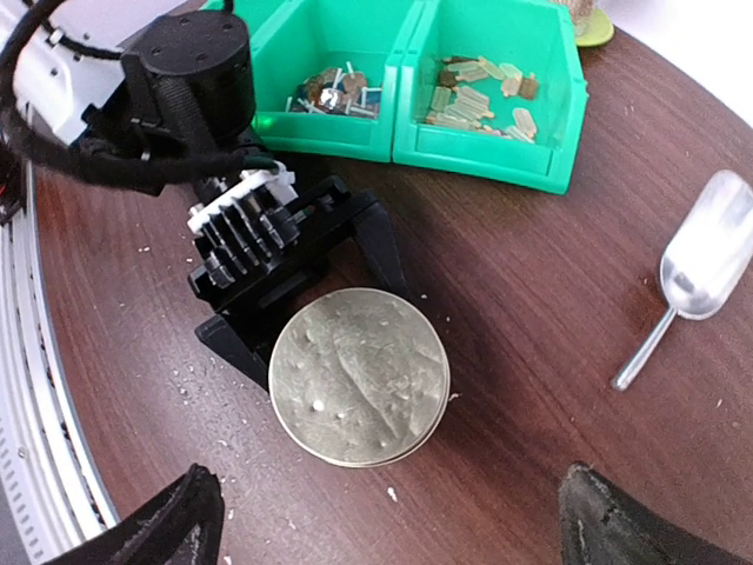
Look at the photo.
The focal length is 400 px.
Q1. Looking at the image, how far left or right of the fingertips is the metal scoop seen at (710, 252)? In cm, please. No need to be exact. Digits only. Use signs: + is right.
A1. +21

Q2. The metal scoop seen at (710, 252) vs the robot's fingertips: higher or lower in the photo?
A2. higher

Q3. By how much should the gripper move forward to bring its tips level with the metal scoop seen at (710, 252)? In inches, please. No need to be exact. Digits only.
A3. 5

